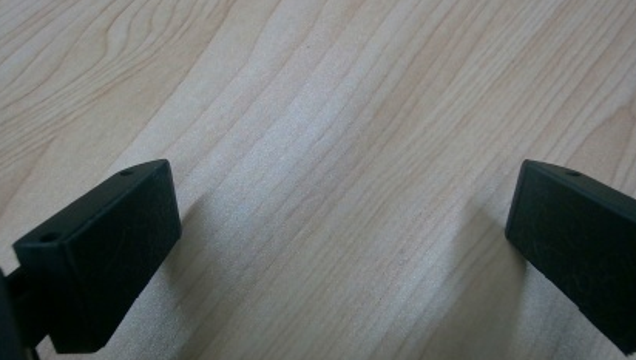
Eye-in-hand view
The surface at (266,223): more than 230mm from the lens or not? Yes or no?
no
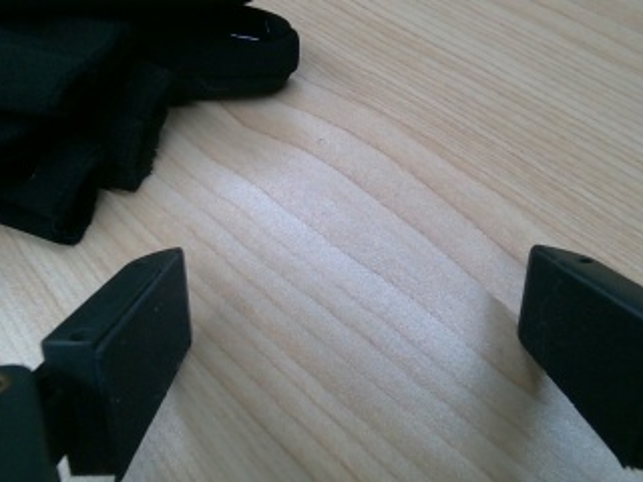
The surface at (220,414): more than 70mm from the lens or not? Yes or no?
yes
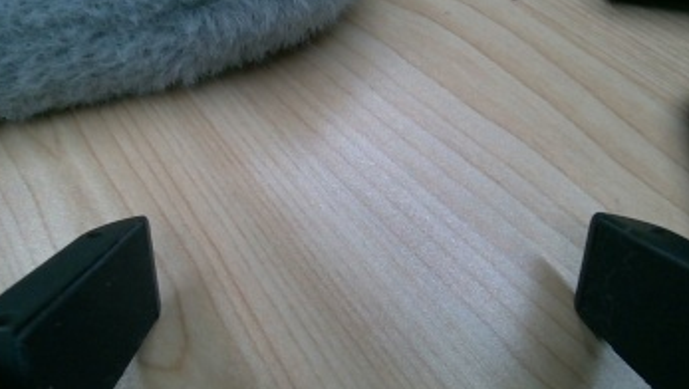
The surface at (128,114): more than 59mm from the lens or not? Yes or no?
yes
